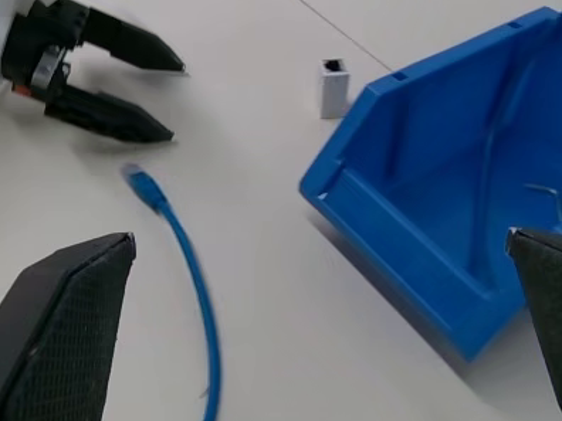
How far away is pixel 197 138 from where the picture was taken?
0.357 meters

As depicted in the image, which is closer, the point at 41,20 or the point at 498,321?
the point at 498,321

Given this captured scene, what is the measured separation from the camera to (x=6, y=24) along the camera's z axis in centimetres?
30.5

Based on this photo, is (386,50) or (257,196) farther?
(386,50)

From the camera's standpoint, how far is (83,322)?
0.250 ft

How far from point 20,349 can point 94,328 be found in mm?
19

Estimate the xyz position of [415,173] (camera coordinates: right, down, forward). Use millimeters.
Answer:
(76, -21, 320)

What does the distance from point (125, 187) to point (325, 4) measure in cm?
25.2

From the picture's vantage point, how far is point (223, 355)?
261 millimetres

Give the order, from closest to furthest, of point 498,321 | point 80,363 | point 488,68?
point 80,363
point 498,321
point 488,68

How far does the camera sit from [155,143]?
1.153 feet

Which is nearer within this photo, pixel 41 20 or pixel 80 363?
pixel 80 363

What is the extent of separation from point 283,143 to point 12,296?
29.0 cm

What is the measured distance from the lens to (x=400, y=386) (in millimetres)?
254

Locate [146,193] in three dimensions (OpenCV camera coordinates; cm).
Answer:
(-7.6, -1.0, 31.5)

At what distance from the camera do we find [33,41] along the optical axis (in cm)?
31.5

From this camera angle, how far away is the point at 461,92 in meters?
0.296

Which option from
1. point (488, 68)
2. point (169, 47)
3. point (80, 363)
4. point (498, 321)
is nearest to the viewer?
point (80, 363)

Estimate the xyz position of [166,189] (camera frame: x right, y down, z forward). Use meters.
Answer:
(-0.067, -0.013, 0.327)

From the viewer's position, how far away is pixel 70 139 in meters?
0.351

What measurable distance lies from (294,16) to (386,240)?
0.873ft

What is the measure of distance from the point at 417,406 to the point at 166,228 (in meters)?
0.156

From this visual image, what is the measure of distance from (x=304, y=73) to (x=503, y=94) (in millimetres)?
142
